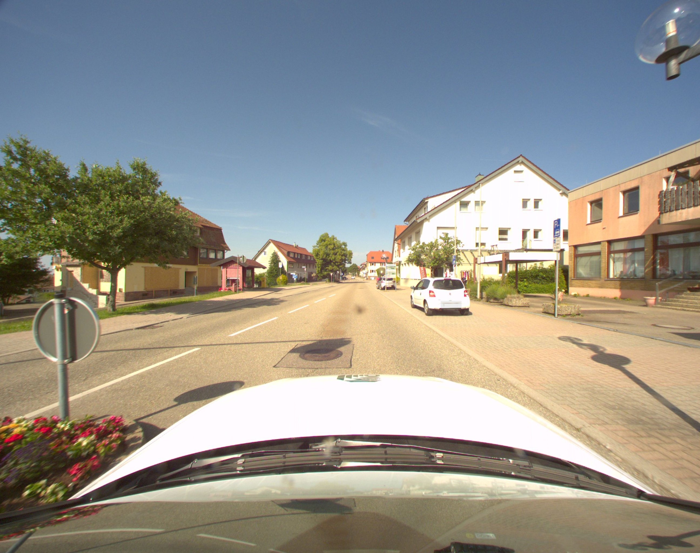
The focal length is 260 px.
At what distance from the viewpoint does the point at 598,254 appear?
17148 mm

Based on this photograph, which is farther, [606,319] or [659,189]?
[659,189]

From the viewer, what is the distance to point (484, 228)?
82.8 feet

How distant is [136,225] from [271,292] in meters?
17.2

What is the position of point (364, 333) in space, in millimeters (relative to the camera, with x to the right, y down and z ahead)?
(270, 1575, 7140)

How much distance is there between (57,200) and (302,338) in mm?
9230

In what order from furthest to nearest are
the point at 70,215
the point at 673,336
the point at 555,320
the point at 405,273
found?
the point at 405,273 → the point at 70,215 → the point at 555,320 → the point at 673,336

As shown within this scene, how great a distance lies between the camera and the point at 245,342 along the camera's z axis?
6389 mm

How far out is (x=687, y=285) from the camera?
40.8ft

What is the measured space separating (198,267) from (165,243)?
1201 inches

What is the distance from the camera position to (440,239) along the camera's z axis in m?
20.3

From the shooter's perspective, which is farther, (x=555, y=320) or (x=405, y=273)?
(x=405, y=273)

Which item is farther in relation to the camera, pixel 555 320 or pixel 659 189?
pixel 659 189

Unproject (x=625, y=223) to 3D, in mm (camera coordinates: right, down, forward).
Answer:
(15788, -2982, 15283)

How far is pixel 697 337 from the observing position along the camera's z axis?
612 cm

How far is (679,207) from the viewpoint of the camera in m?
10.9

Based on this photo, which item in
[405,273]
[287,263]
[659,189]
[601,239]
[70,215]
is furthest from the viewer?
[287,263]

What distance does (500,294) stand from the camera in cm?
1289

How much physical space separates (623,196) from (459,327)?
16239 millimetres

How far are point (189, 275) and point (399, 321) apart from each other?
128 feet

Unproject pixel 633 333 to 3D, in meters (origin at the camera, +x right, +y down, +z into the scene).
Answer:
(6.83, 1.43, 6.42)

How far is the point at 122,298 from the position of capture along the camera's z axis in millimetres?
28896

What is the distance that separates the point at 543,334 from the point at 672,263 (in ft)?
44.1
